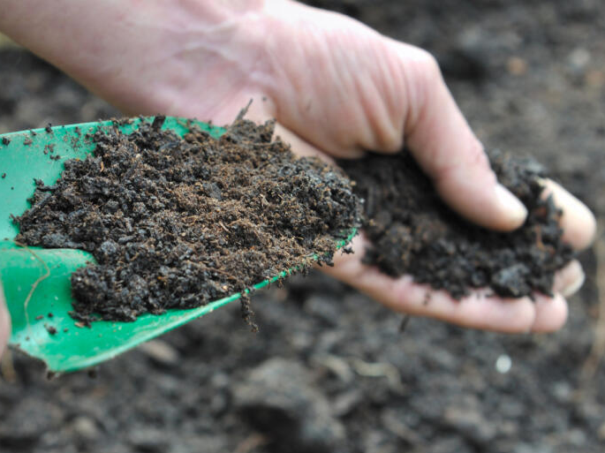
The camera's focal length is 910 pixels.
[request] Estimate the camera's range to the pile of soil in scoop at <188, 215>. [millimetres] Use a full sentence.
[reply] In this image, the depth of the pile of soil in scoop at <188, 215> is roughly 303 mm.
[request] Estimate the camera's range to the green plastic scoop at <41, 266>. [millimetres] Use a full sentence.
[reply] In this image, the depth of the green plastic scoop at <41, 266> is roughly 279 mm.
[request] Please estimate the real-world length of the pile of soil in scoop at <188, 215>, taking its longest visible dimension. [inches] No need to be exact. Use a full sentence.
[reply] The object referred to as the pile of soil in scoop at <188, 215> is roughly 4 in long.
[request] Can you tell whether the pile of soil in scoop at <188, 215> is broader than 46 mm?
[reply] Yes.
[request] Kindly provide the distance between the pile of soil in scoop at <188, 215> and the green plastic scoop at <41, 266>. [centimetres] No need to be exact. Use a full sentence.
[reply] The distance separating the pile of soil in scoop at <188, 215> and the green plastic scoop at <41, 266> is roughly 5 cm.
